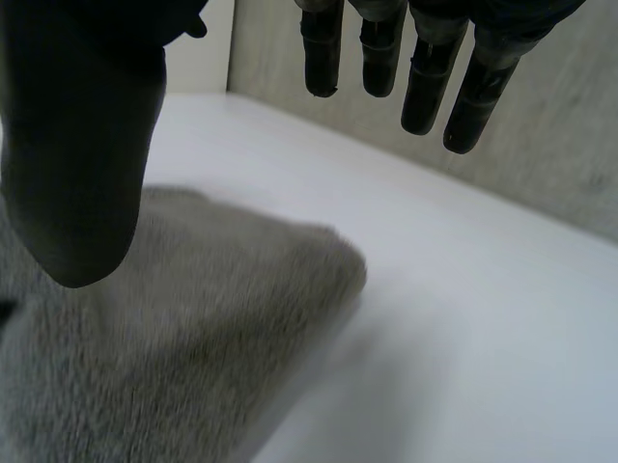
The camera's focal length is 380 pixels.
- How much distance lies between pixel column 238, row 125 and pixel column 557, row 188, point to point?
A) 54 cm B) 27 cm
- A)
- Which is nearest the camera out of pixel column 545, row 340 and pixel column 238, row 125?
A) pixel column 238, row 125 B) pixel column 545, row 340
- B)
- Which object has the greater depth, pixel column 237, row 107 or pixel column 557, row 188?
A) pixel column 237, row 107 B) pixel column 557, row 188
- A)
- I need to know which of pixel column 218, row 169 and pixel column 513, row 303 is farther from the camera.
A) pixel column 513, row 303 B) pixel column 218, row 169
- B)
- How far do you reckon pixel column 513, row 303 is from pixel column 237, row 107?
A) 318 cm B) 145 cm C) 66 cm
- C)
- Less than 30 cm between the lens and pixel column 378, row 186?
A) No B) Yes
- A)
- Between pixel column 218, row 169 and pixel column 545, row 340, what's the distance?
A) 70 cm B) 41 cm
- B)
